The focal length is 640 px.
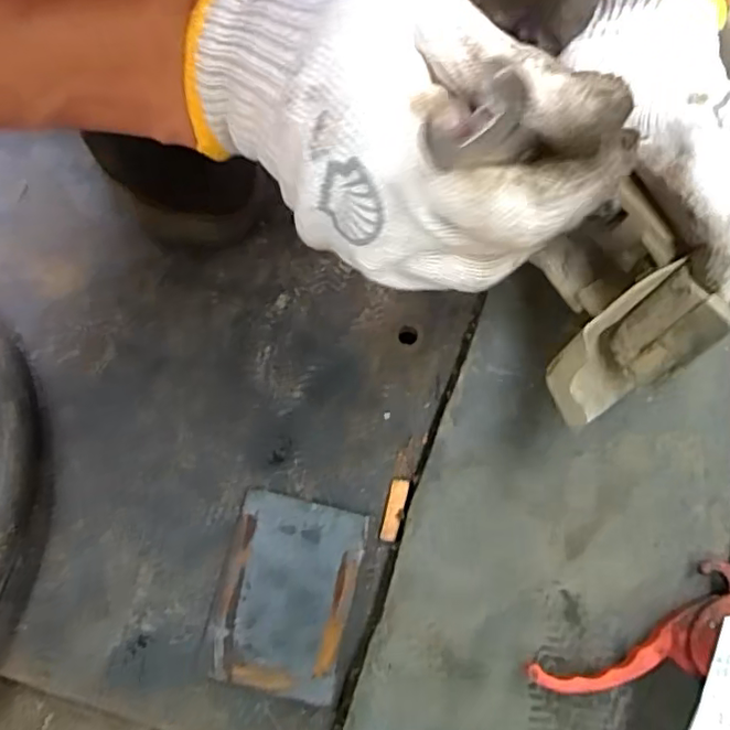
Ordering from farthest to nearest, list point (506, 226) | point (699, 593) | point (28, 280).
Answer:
1. point (28, 280)
2. point (699, 593)
3. point (506, 226)

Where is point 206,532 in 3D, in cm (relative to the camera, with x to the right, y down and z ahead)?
(-8.9, 9.4, 35.9)

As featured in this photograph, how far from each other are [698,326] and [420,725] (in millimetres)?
226

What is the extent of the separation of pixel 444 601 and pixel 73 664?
197 mm

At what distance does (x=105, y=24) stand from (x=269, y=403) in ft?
0.706

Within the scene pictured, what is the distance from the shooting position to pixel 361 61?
0.193m

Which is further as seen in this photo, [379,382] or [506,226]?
[379,382]

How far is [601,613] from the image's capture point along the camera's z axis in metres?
0.327

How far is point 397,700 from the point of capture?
1.028 feet

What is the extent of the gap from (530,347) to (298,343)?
13.8 cm

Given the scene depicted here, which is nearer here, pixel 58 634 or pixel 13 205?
pixel 58 634

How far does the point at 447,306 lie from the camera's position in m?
0.398

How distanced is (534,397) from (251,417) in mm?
164

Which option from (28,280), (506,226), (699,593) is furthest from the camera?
(28,280)

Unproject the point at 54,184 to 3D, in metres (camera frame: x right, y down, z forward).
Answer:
(-0.208, -0.121, 0.429)

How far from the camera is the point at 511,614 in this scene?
1.070 feet

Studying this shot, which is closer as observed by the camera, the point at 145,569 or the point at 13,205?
the point at 145,569

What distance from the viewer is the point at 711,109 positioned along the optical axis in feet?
0.900

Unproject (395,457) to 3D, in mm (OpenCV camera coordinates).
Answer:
(18, 53, 370)

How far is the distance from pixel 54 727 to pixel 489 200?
35.0 centimetres

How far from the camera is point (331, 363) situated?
1.270 ft

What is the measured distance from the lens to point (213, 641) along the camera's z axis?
336 millimetres

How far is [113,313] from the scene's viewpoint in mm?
399
